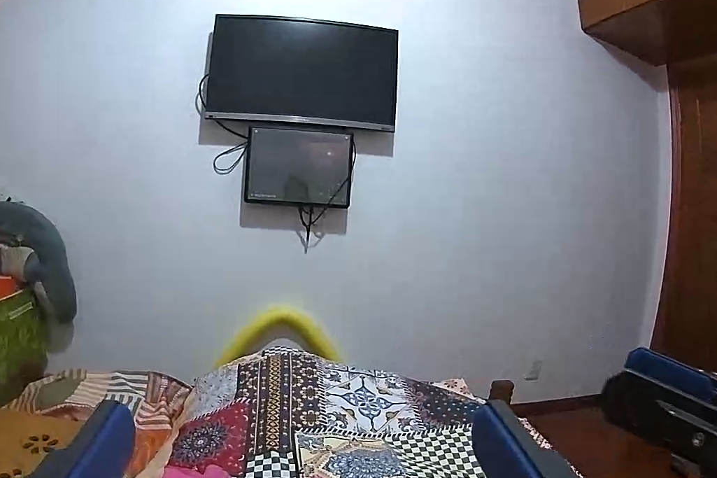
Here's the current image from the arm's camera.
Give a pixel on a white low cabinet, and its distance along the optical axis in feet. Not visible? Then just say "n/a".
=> n/a
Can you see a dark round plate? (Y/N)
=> N.
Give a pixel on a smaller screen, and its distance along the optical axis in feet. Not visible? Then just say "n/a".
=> <300, 165>, 5ft
